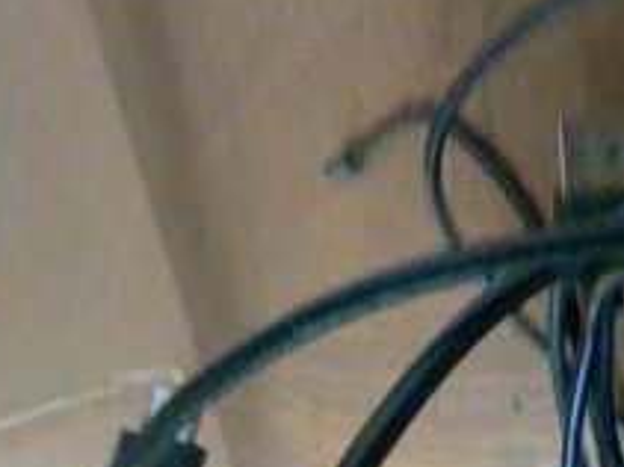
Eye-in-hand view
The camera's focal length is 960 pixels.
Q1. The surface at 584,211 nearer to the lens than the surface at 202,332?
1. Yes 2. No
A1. 1

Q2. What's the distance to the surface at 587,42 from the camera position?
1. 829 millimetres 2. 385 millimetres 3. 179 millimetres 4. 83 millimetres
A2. 3

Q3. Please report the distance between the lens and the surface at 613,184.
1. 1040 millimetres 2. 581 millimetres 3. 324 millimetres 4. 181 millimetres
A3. 4

